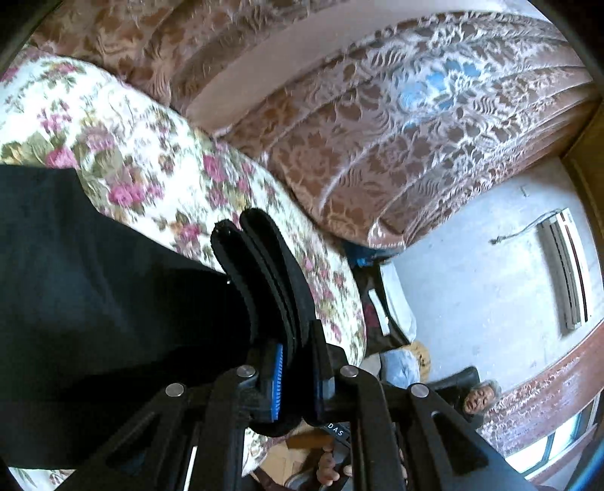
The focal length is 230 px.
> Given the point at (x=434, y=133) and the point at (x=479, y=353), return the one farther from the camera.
The point at (x=479, y=353).
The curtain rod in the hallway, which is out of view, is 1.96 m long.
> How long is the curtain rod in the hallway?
The curtain rod in the hallway is 1.96 m long.
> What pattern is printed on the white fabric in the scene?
Pink flowers with green leaves
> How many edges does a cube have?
Twelve
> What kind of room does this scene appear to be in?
A bedroom
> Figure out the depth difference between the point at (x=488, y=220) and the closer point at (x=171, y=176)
84.7 cm.
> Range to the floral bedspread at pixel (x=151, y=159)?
27.0 cm.
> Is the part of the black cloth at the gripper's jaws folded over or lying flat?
Folded over
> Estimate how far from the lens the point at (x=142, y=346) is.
15.6 cm.
